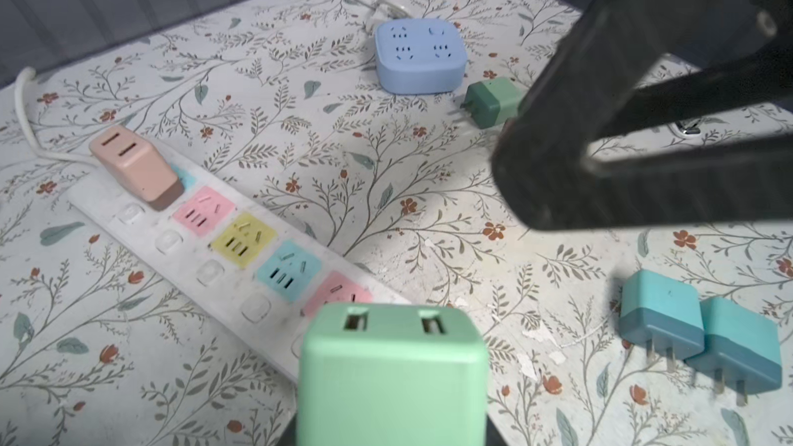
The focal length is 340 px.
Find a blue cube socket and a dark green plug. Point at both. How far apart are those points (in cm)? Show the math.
Blue cube socket: at (419, 53), depth ≈ 36.5 cm
Dark green plug: at (491, 101), depth ≈ 33.4 cm
Gap in the image plane ≈ 9.1 cm
Depth gap = 36.5 - 33.4 = 3.1 cm
Straight-line distance = √(gap in the image plane² + depth gap²) = √(9.1² + 3.1²) = 9.6 cm
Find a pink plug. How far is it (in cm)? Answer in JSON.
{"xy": [136, 166], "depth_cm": 22.0}
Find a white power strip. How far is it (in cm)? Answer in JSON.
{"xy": [197, 265], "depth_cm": 23.1}
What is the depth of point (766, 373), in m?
0.209
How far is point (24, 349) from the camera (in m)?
0.228
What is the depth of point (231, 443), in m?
0.204
